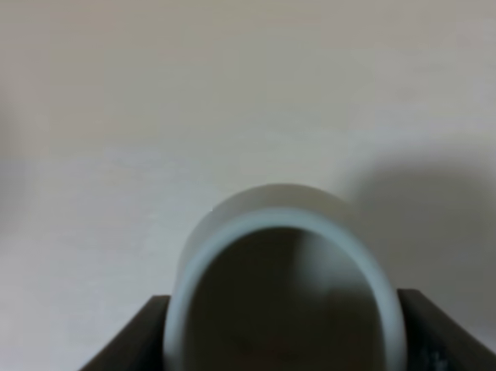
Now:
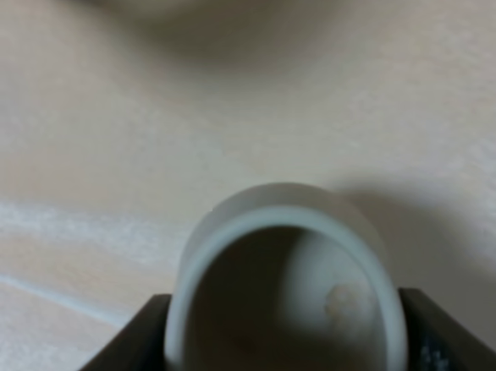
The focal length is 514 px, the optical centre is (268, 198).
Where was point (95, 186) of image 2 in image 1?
out of view
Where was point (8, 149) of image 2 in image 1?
out of view
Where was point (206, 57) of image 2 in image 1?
out of view
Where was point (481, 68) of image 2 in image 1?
[96, 212]
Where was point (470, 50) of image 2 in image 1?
[83, 202]
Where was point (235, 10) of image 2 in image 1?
out of view
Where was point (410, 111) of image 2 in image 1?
[60, 249]
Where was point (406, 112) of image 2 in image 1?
[58, 251]
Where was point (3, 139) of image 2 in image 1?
out of view
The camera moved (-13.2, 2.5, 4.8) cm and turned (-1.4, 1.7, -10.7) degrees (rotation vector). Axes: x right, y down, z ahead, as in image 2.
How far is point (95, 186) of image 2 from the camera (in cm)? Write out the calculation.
Match in image 1: out of view, so can't triangulate
Estimated depth: about 17.1 cm
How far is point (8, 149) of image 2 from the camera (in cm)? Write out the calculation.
Match in image 1: out of view, so can't triangulate
Estimated depth: about 16.9 cm
